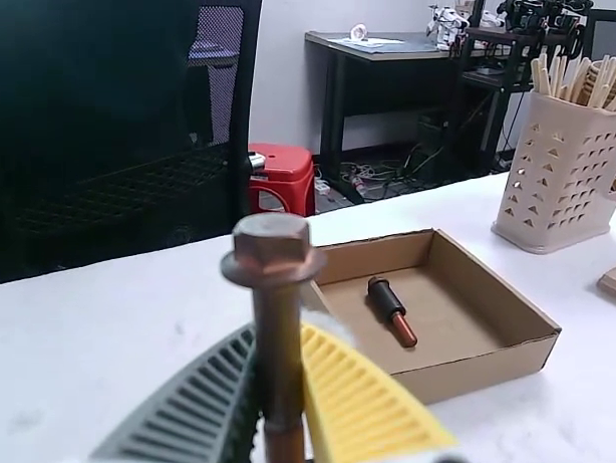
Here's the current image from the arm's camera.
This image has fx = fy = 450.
Input: Would you say the copper bolt at (272, 326) or the point at (444, 373) is farther from the camera?
Output: the point at (444, 373)
Input: please estimate depth for the point at (44, 460)
No need to be exact.
Output: around 273 mm
Input: What's the distance to the point at (596, 379) from the camera position? No need to be exact.
Output: around 341 mm
